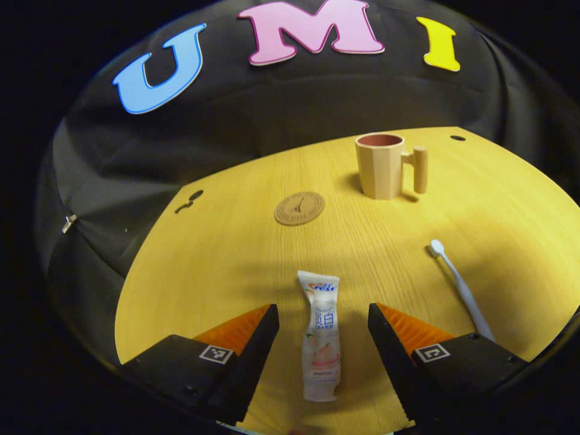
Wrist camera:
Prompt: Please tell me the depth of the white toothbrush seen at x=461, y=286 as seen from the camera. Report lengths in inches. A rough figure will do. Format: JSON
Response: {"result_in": 5}

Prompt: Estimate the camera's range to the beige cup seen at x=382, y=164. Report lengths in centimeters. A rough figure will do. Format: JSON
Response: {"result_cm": 24}

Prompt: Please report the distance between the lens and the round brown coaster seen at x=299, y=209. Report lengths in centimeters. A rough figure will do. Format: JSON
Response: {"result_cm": 34}

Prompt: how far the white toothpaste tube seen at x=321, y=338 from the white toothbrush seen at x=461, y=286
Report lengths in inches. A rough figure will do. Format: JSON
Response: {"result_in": 6}

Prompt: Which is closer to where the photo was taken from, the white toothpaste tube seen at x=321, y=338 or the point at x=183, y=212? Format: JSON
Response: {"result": "white toothpaste tube seen at x=321, y=338"}

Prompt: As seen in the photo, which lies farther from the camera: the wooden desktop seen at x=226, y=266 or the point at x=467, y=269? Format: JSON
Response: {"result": "wooden desktop seen at x=226, y=266"}

